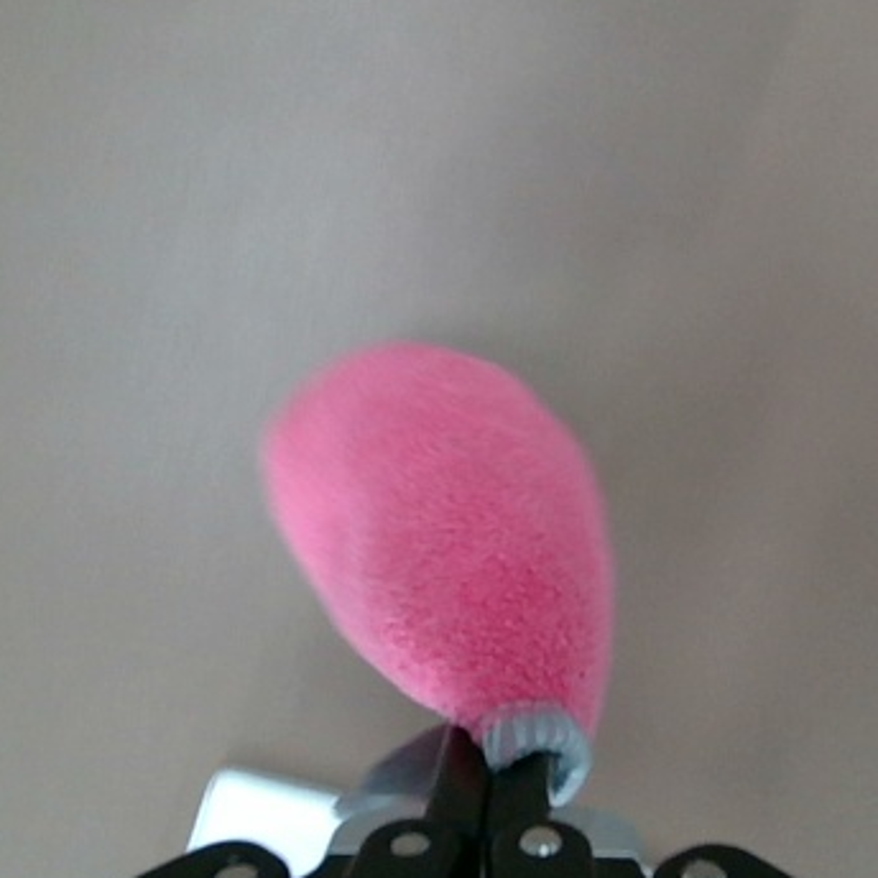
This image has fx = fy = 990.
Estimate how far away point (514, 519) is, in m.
0.17
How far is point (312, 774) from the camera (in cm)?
46.6
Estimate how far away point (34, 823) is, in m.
0.45
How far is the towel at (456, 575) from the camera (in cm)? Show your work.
Actual size ≈ 5.3 cm
Endpoints: (364, 661), (585, 456)
Size in the image = √((585 - 364)² + (661 - 456)²) = 301 px
Depth = focal length · actual size / size in the image = 990 · 5.3 / 301 = 17.4 cm
